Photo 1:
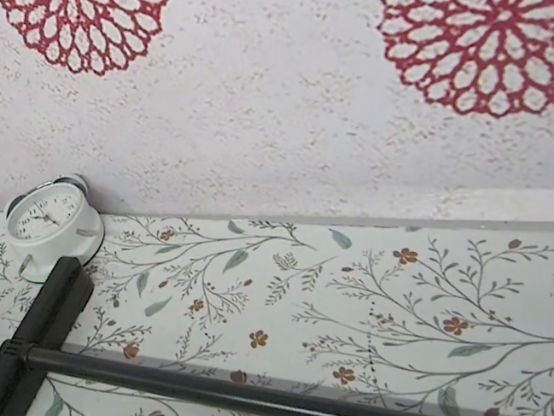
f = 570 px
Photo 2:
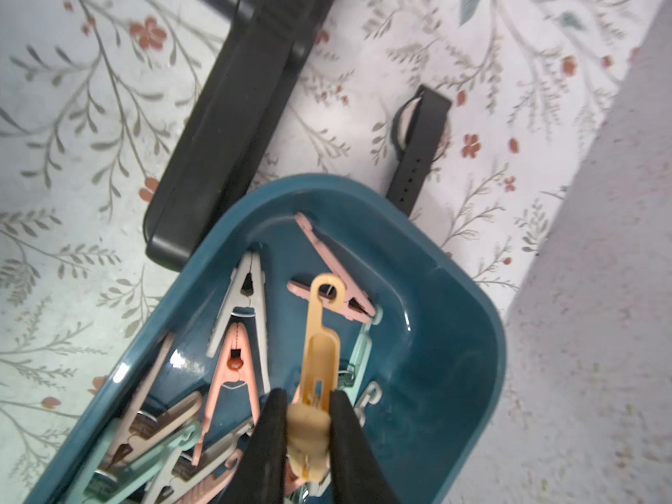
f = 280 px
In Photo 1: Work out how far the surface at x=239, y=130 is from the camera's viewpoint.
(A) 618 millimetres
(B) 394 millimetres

A

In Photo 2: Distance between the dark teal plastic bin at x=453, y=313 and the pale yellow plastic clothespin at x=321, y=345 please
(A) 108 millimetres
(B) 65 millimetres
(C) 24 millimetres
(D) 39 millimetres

A

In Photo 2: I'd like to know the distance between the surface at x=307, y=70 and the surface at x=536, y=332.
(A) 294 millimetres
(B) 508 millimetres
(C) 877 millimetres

A

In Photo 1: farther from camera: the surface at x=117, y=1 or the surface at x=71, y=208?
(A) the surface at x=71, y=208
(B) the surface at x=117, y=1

A

